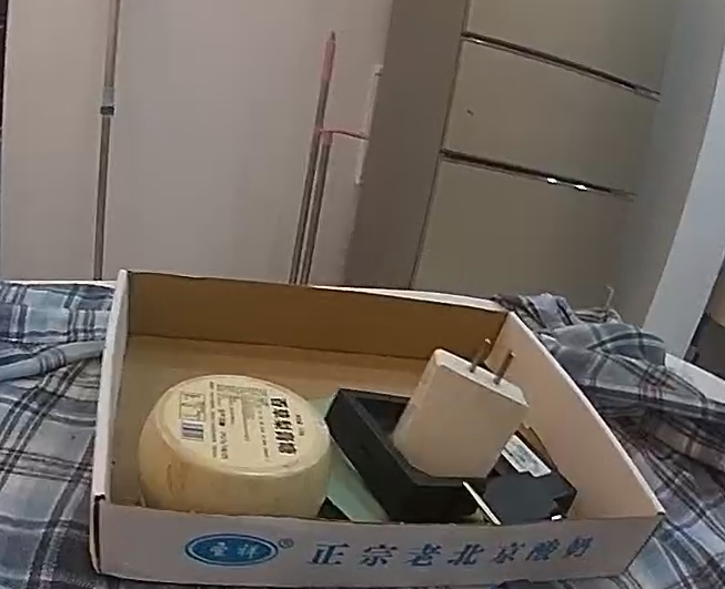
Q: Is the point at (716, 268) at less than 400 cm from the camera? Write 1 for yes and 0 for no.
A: 1
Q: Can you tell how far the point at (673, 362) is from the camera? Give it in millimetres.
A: 576 mm
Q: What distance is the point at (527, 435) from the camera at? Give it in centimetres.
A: 37.9 cm
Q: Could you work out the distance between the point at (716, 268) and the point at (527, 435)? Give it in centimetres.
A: 176.0 cm
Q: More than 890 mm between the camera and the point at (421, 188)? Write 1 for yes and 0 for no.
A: 1
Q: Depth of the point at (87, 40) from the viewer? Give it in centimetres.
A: 150.1 cm
